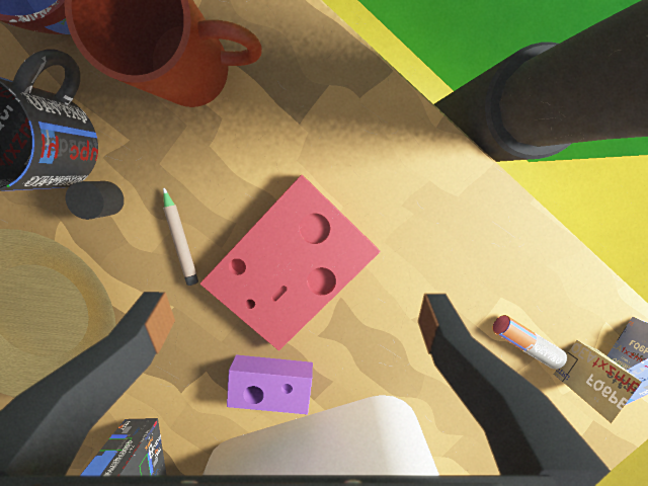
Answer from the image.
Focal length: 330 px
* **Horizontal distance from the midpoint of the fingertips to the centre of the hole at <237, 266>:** 7.0 cm
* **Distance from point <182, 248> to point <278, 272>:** 9.1 cm
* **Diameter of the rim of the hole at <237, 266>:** 1.5 cm
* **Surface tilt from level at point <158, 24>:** 88°
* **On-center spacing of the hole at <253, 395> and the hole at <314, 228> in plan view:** 16.8 cm
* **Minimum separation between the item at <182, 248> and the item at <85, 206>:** 3.8 cm
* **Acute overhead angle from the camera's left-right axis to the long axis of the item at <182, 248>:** 78°
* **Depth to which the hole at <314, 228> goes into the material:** 0.6 cm
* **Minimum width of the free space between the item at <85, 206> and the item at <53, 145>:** 0.9 cm
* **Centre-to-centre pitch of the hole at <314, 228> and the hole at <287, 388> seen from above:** 15.4 cm
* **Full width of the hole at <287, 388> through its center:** 1.1 cm
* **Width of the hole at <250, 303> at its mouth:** 1.0 cm
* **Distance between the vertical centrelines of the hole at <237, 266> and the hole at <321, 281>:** 7.6 cm
